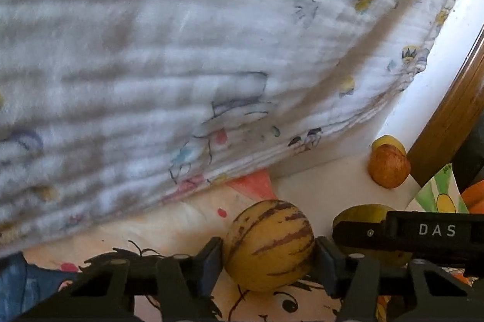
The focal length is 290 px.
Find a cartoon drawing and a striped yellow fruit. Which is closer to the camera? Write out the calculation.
Cartoon drawing: pixel (173, 228), depth ~ 15.5 cm
Striped yellow fruit: pixel (269, 245), depth ~ 12.7 cm
Comparison: 12.7 < 15.5
Answer: striped yellow fruit
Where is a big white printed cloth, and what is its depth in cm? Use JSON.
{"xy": [150, 43], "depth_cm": 6.5}
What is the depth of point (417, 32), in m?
0.213
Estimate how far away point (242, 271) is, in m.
0.129
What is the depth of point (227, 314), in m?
0.136
